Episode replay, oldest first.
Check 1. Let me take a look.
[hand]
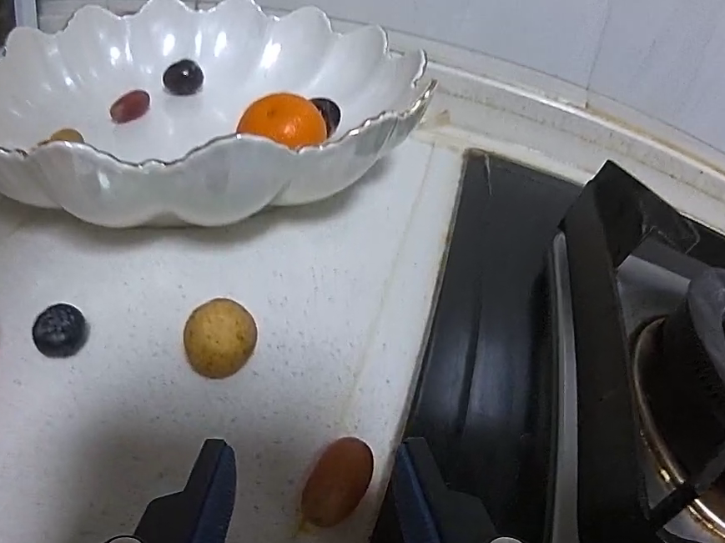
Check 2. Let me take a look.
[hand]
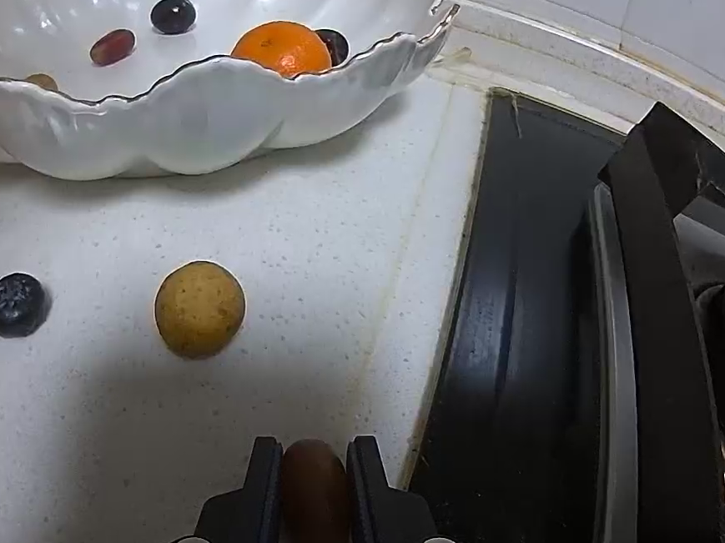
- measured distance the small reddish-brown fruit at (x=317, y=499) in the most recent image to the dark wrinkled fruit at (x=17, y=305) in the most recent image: 4.3 in
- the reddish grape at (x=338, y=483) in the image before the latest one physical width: 0.7 in
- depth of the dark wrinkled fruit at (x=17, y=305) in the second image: 5.6 in
